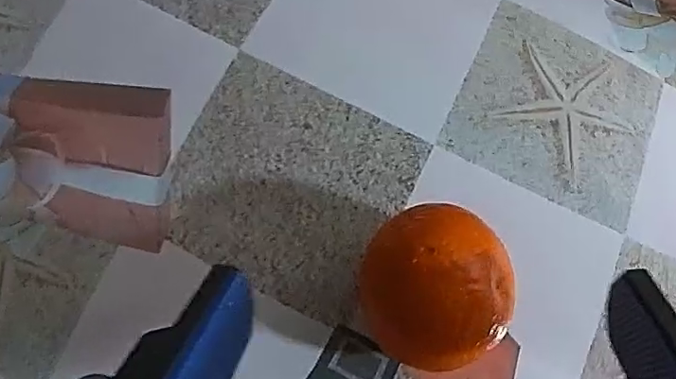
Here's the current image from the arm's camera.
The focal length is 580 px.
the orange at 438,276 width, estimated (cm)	4
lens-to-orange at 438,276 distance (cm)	12
